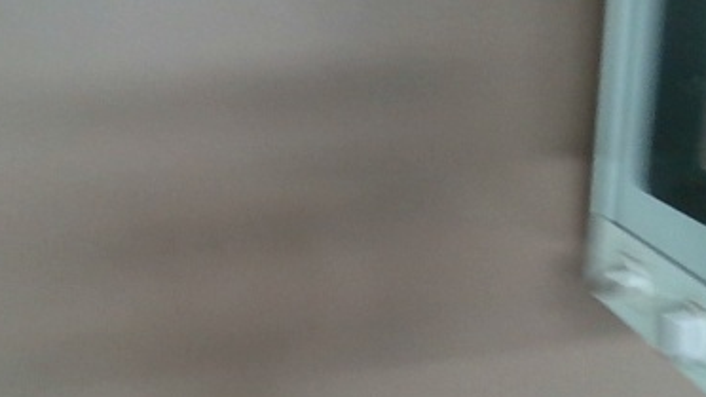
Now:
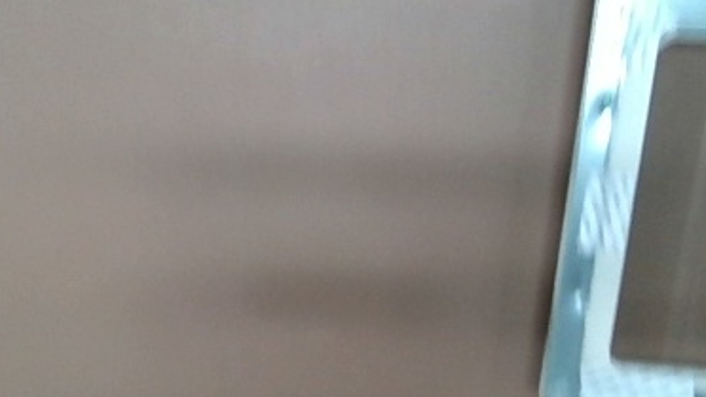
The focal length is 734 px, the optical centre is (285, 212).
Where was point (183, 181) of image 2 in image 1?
out of view
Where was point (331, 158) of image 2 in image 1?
[130, 4]
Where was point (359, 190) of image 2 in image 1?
[167, 36]
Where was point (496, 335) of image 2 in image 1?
[330, 169]
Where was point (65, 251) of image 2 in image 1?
out of view
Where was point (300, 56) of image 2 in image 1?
out of view
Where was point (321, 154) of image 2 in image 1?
[119, 1]
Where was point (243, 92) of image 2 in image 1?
out of view
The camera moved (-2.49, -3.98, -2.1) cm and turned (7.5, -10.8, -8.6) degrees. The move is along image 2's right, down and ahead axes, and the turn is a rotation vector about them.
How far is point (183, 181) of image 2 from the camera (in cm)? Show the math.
Match in image 1: out of view, so can't triangulate
Depth ~ 53.1 cm
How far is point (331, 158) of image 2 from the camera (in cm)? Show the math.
Match in image 1: (130, 4)
Lens distortion: small
Without the rotation = (130, 4) rotated by (-7.5, 10.8, 8.6) degrees = (297, 98)
Parallax in y = 98 - 158 = -60 px
Pixels from centre = 98 - 212 = -114 px
Depth = (focal length * move down - pixels from centre * move ahead) / parallax = (734 * (-3.98) - (-114) * (-2.1)) / (-60) = (-2921.32 - 239.4) / (-60) = -3160.72 / (-60) = 52.7 cm
